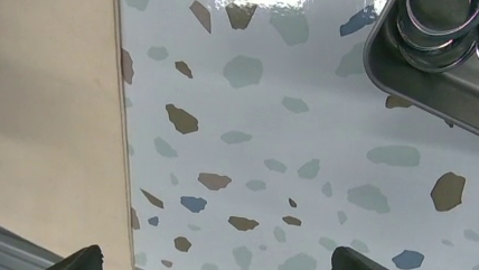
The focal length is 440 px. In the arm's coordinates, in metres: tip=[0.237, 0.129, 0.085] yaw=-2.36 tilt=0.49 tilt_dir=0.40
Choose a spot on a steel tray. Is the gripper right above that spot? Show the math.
Steel tray: at (465, 94)
Going straight down, the gripper lands at: (294, 141)
Gap right in the picture ~ 0.061 m
Gap up in the picture ~ 0.040 m
Picture right, in the arm's axes = (cos(yaw), sin(yaw)) = (cos(-2.36), sin(-2.36)) = (-0.710, -0.704)
Picture up, in the arm's axes = (-sin(yaw), cos(yaw)) = (0.704, -0.710)
Move = gap right * picture right + gap up * picture up = 0.061 * (-0.710, -0.704) + 0.040 * (0.704, -0.710) = (-0.015, -0.071) m
Target = tip + move = (0.237, 0.129) + (-0.015, -0.071) = (0.222, 0.058) m
Distance to move = sqrt((-0.015)**2 + (-0.071)**2) = 0.073 m
Lined up (within 0.02 m)? 0.073 >= 0.02, so no
